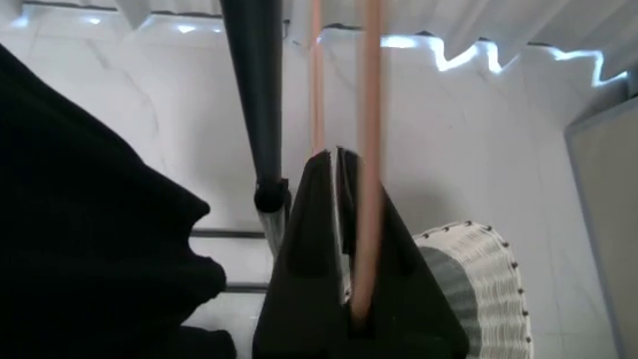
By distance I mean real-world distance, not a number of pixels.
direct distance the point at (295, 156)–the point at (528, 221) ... 28.2 inches
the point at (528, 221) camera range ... 44.1 inches
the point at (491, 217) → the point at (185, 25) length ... 44.7 inches
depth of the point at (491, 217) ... 44.0 inches
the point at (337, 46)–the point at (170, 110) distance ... 22.5 inches
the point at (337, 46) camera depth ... 47.5 inches
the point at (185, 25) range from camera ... 46.8 inches
